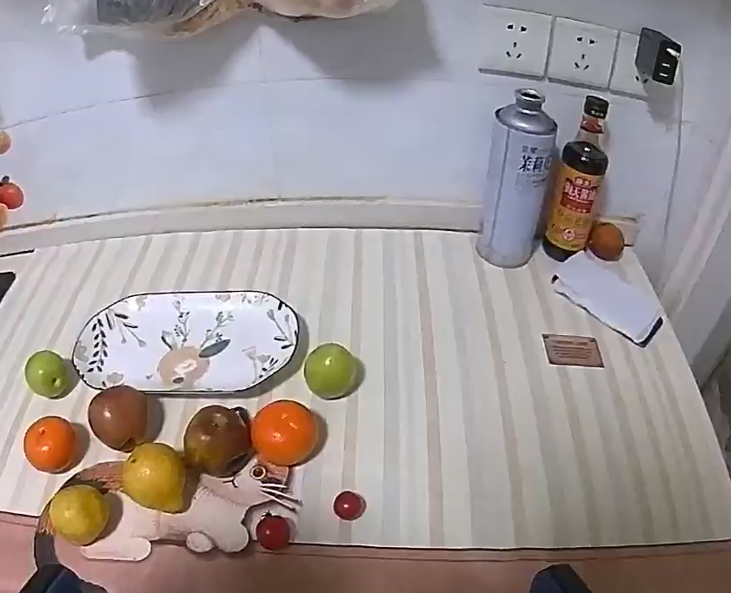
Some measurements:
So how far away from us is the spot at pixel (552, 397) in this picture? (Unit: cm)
About 58.2 cm from the camera.

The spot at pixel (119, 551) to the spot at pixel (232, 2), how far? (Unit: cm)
That's roughly 60.6 cm.

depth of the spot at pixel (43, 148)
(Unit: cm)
Somewhere near 68.8 cm.

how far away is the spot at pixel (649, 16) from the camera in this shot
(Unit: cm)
It's roughly 56.0 cm from the lens.

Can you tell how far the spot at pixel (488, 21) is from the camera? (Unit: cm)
The camera is 59.2 cm from the spot at pixel (488, 21).

